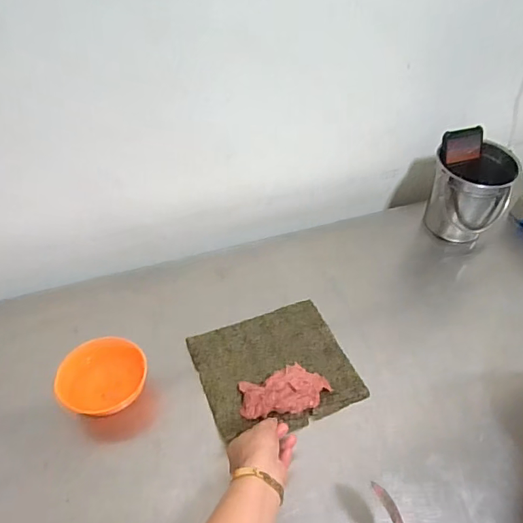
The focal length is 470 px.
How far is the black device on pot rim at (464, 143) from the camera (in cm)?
78.5
